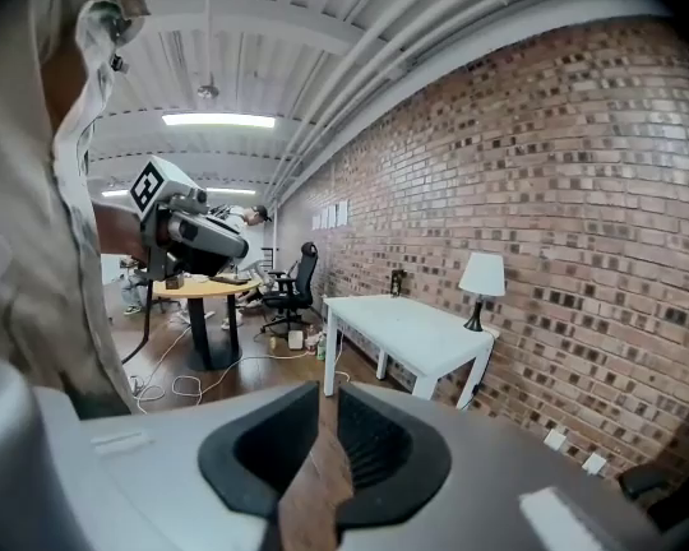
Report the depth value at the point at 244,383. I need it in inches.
Somewhere near 49.7 inches.

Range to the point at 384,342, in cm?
Close to 69.2 centimetres.

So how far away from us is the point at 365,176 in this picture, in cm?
That's 180.0 centimetres.

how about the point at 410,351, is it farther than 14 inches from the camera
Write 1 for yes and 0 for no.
1

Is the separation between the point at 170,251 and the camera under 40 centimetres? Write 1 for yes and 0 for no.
1

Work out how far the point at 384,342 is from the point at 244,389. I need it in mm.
Best guess: 1199 millimetres.

